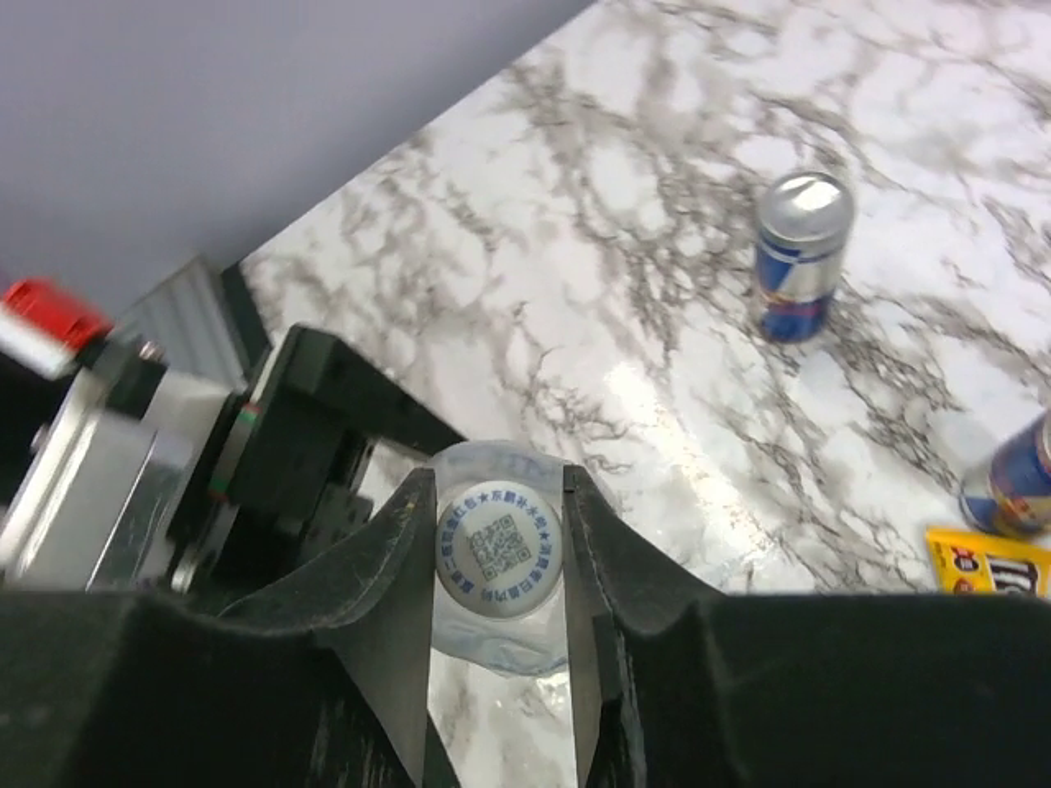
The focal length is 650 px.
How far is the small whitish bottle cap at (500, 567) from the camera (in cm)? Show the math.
Physical size ≈ 2.8 cm
Opposite edges: (500, 481), (500, 618)
Size in pixels = 618 − 481 = 137 px
Depth = focal length × physical size / size in pixels = 650 × 2.8 / 137 = 13.3 cm
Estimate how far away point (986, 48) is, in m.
0.50
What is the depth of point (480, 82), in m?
0.70
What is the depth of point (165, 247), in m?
0.66
